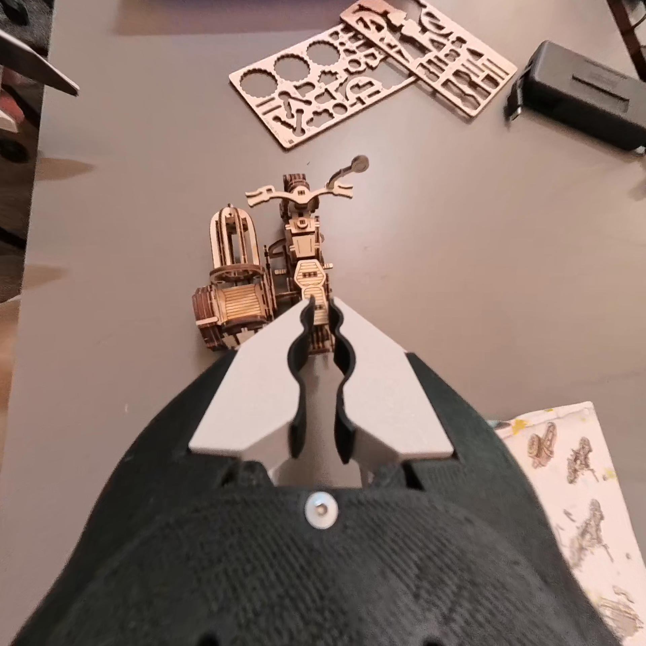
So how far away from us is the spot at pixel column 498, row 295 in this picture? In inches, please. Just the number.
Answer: 8.8
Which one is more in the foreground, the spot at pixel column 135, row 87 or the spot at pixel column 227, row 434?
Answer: spot at pixel column 227, row 434
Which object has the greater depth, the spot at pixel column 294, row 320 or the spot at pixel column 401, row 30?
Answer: spot at pixel column 401, row 30
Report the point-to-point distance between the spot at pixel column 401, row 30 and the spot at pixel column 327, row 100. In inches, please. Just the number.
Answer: 4.5
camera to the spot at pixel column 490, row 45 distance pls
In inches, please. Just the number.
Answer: 11.2
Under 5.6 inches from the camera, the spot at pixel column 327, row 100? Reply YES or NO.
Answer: NO
